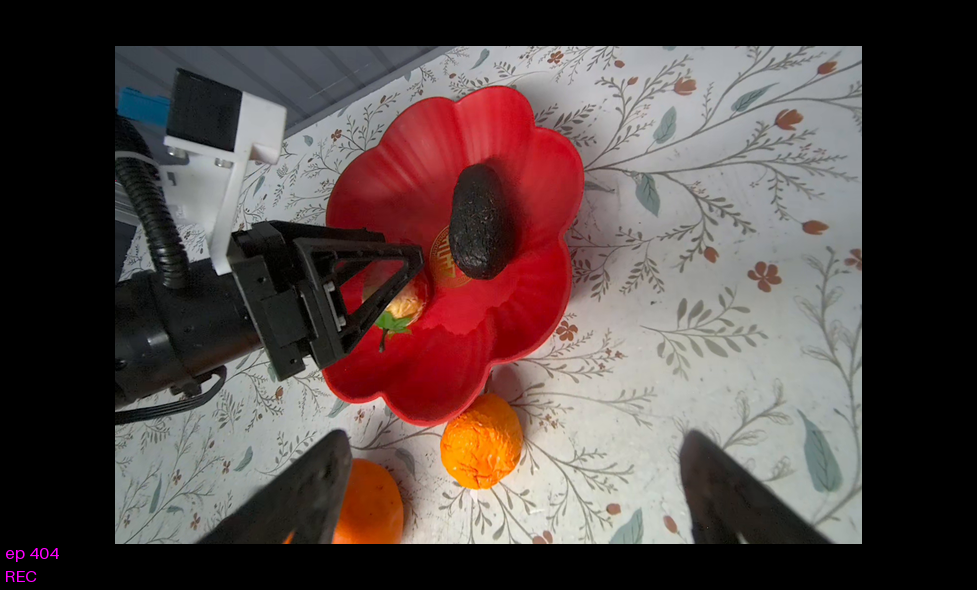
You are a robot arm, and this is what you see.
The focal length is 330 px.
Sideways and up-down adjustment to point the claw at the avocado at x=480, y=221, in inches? 0.9 inches left and 0.1 inches up
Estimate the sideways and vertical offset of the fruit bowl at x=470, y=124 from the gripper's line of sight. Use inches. 1.5 inches left and 2.2 inches up
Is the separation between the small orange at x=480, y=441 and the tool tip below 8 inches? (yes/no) Yes
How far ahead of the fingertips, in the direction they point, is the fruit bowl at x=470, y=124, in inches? 9.9 inches
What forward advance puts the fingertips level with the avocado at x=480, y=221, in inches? 6.5 inches
